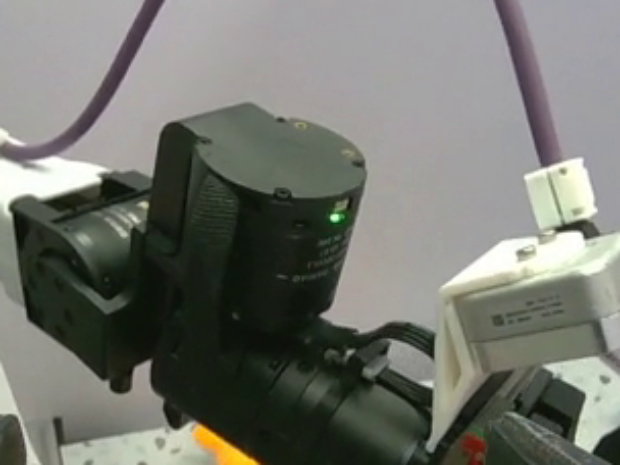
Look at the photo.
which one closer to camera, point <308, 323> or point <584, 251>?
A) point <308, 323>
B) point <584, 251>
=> B) point <584, 251>
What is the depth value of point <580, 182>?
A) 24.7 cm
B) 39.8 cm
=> A) 24.7 cm
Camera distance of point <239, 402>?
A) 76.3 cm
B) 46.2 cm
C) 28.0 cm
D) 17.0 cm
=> C) 28.0 cm
